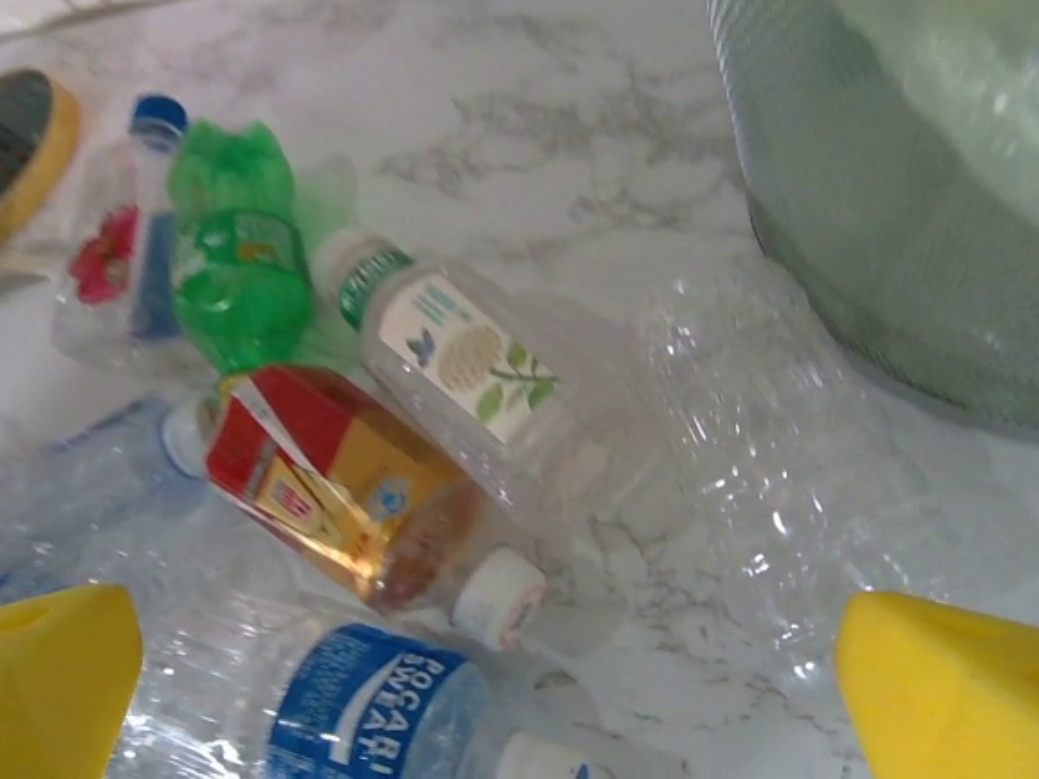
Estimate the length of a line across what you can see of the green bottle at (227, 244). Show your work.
Physical size ≈ 5.6 cm
Opposite edges: (174, 254), (298, 233)
Size in the image = √((298 - 174)² + (254 - 233)²) = 126 px
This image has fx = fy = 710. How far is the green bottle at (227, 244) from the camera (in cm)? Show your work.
Depth = focal length × physical size / size in the image = 710 × 5.6 / 126 = 31.6 cm
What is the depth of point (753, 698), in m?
0.222
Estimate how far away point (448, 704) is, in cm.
21.4
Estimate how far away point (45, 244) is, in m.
0.463
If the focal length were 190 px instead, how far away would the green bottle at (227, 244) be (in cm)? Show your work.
Depth = focal length × physical size / size in the image = 190 × 5.6 / 126 = 8.4 cm
